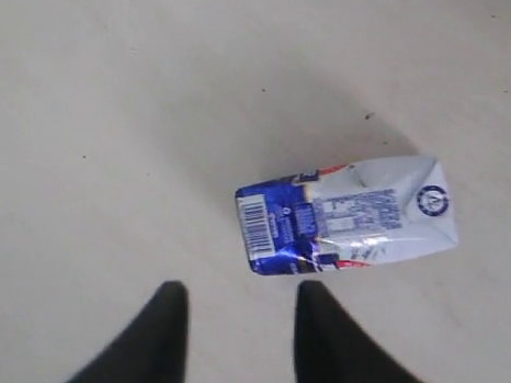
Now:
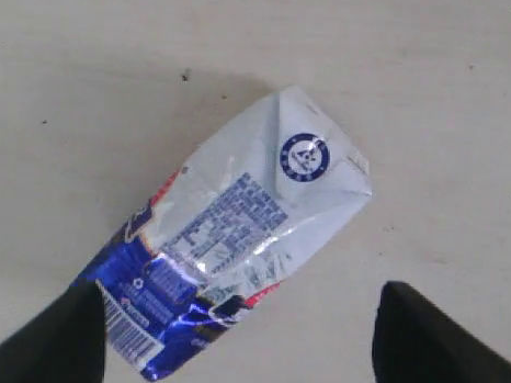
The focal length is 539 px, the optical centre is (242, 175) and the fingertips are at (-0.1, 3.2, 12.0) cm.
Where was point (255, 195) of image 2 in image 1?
[390, 204]
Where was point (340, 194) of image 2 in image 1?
[440, 234]
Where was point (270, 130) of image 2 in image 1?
[421, 174]
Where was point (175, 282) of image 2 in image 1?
[308, 224]
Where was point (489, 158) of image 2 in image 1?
out of view
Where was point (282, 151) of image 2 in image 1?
[422, 190]
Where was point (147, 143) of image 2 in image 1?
[317, 140]
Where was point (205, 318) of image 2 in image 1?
[308, 257]
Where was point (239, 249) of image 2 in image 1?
[359, 228]
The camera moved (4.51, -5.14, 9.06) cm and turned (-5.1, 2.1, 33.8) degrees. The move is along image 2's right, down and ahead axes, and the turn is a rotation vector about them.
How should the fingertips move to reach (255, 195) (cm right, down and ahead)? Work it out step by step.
Same point in image 1: (390, 204)
Lens distortion: small
Corrected for the turn = (390, 204) rotated by (5.1, -2.1, -33.8) degrees = (348, 77)
Disparity in y = 77 - 195 = -118 px
Pixels from centre = 77 - 175 = -98 px
Depth = (focal length * move down - pixels from centre * move ahead) / disparity = (539 * (-5.14) - (-98) * 9.06) / (-118) = (-2770.46 - (-887.88)) / (-118) = -1882.58 / (-118) = 16.0 cm
Right of the camera = (x - centre x) * depth / focal length = (255 - 242) * 16.0 / 539 = 0.4 cm
Down from the camera = (y - centre y) * depth / focal length = (195 - 175) * 16.0 / 539 = 0.6 cm
From the fingertips = (right, down, depth) - fingertips = (0.4, 0.6, 16.0) - (-0.1, 3.2, 12.0) = (0.5, -2.6, 4.0) cm
Would closing now pinch that exact spot? no
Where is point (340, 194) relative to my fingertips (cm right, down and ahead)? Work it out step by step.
Same point in image 1: (440, 234)
Lens distortion: small
Corrected for the turn = (440, 234) rotated by (5.1, -2.1, -33.8) degrees = (405, 75)
Disparity in y = 75 - 194 = -119 px
Pixels from centre = 75 - 175 = -100 px
Depth = (focal length * move down - pixels from centre * move ahead) / disparity = (539 * (-5.14) - (-100) * 9.06) / (-119) = (-2770.46 - (-906)) / (-119) = -1864.46 / (-119) = 15.7 cm
Right of the camera = (x - centre x) * depth / focal length = (340 - 242) * 15.7 / 539 = 2.9 cm
Down from the camera = (y - centre y) * depth / focal length = (194 - 175) * 15.7 / 539 = 0.6 cm
From the fingertips = (right, down, depth) - fingertips = (2.9, 0.6, 15.7) - (-0.1, 3.2, 12.0) = (3.0, -2.6, 3.7) cm
Would closing now pinch that exact spot? no
